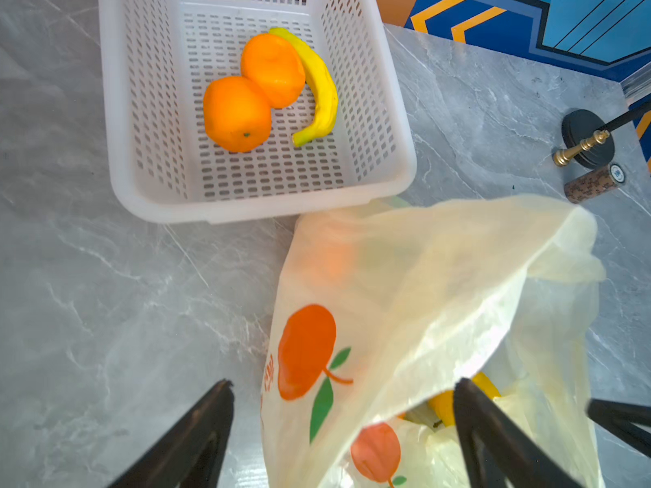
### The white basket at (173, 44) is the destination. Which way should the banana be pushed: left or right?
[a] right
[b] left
b

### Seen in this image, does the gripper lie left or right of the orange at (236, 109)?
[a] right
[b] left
a

